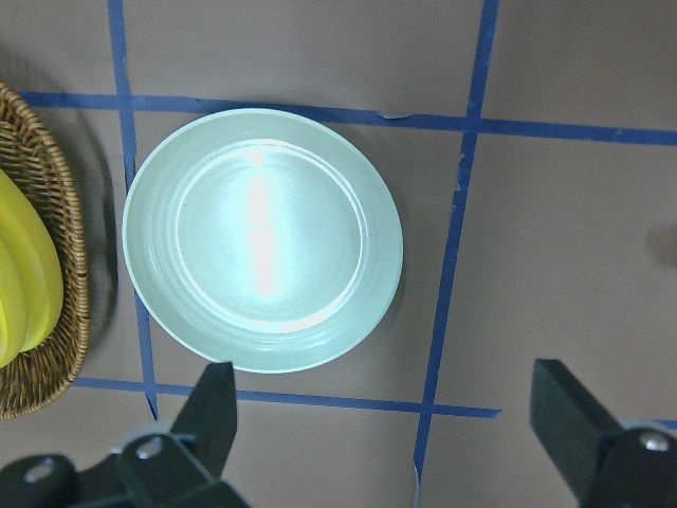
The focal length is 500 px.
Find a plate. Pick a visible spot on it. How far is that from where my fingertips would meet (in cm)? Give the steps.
Where the fingertips would meet: at (382, 372), depth: about 15.9 cm
Plate: at (261, 232), depth: about 36.3 cm
Ahead = object depth - fingertip depth = 36.3 - 15.9 = 20.4 cm
Right of the fingertips: about -7.4 cm
Down from the fingertips: about -5.3 cm
Straight-line distance = sqrt(ahead^2 + right^2 + down^2) = sqrt(20.4^2 + (-7.4)^2 + (-5.3)^2) = 22.3 cm
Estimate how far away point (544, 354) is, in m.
0.399
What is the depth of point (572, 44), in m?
0.316
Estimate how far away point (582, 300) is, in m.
0.380
